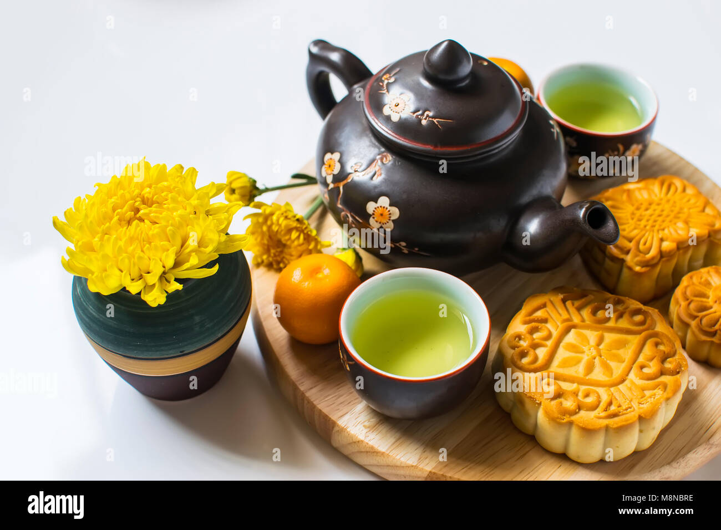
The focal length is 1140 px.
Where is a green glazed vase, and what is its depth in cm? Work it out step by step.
Pixel: (170, 331)
Opposite edges: (92, 345), (248, 314)
Size in the image = √((248 − 92)² + (345 − 314)²) = 159 px
Actual size ≈ 6.8 cm
Depth = focal length × actual size / size in the image = 1140 × 6.8 / 159 = 48.8 cm
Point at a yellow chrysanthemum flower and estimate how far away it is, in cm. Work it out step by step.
Pixel: (148, 232)
Opposite edges: (67, 248), (238, 209)
Size in the image = √((238 − 67)² + (248 − 209)²) = 175 px
Actual size ≈ 7.3 cm
Depth = focal length × actual size / size in the image = 1140 × 7.3 / 175 = 47.6 cm
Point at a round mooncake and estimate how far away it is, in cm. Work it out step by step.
Pixel: (590, 373)
Opposite edges: (497, 352), (682, 393)
Size in the image = √((682 − 497)² + (393 − 352)²) = 189 px
Actual size ≈ 8.2 cm
Depth = focal length × actual size / size in the image = 1140 × 8.2 / 189 = 49.5 cm
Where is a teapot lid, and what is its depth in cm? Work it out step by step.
Pixel: (446, 103)
Opposite edges: (365, 98), (526, 108)
Size in the image = √((526 − 365)² + (108 − 98)²) = 161 px
Actual size ≈ 7.1 cm
Depth = focal length × actual size / size in the image = 1140 × 7.1 / 161 = 50.3 cm
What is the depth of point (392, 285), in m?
0.511
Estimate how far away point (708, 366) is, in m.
0.521
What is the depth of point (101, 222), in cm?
47.3
